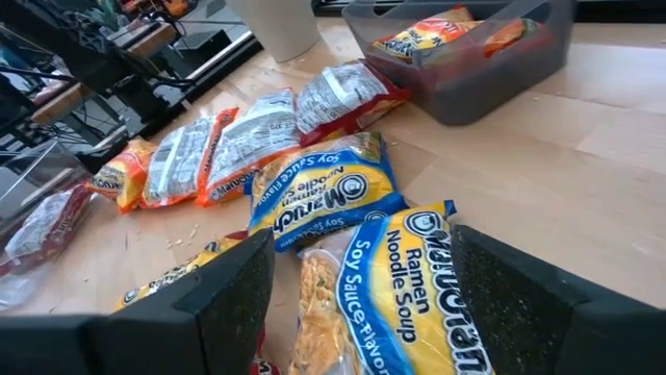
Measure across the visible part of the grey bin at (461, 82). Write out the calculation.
True size ≈ 17.8 cm
Edges: (370, 62), (564, 62)
Size in pixels = 564 − 370 = 194 px
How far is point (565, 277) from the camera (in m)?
0.069
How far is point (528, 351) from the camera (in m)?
0.070
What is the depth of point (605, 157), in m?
0.215
